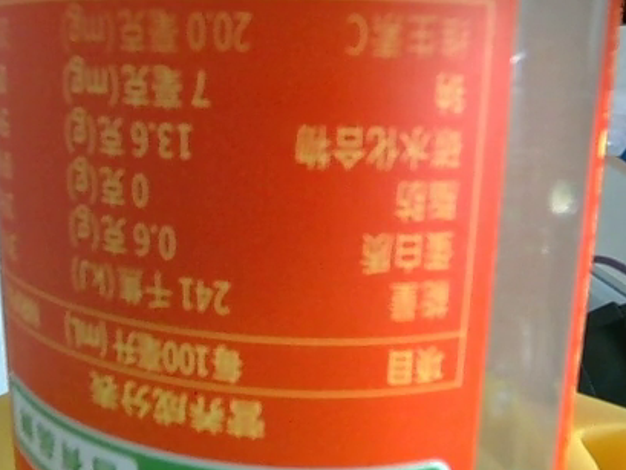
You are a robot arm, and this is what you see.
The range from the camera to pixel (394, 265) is forty-five millimetres.
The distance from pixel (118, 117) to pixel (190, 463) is twenty-seven millimetres.
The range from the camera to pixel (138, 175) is forty-four millimetres.
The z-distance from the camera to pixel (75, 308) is forty-eight millimetres.
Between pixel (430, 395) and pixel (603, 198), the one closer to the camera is pixel (430, 395).
